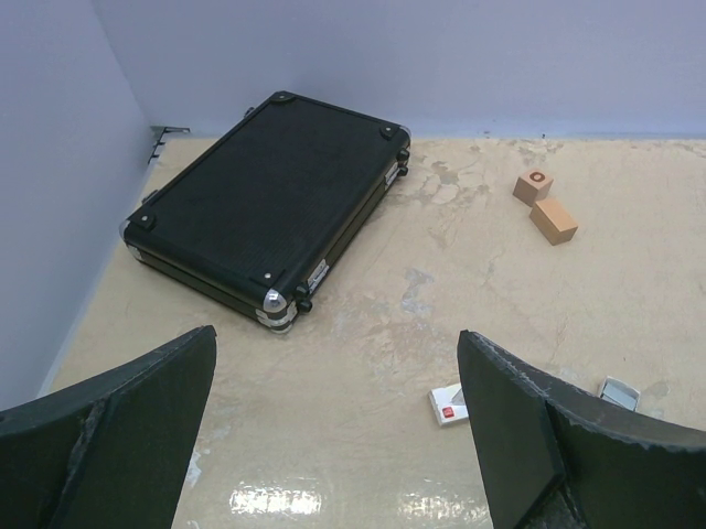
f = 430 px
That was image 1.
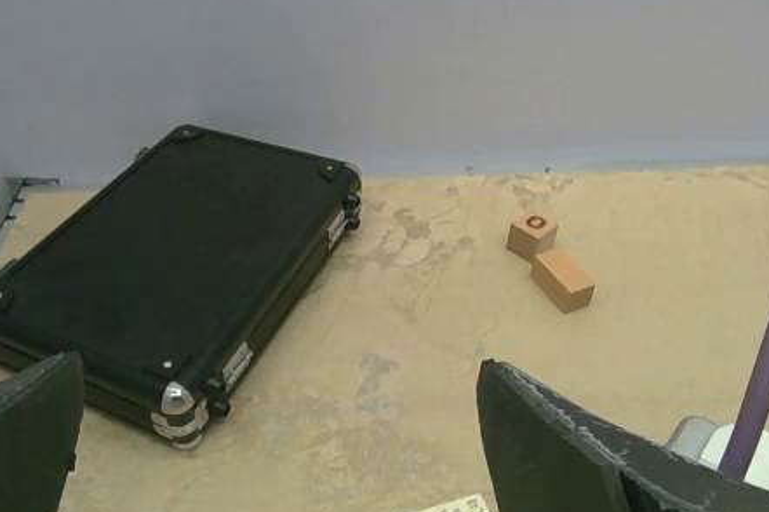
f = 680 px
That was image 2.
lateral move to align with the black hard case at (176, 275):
9.7 centimetres to the left
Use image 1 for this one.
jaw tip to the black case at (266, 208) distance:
32.3 centimetres
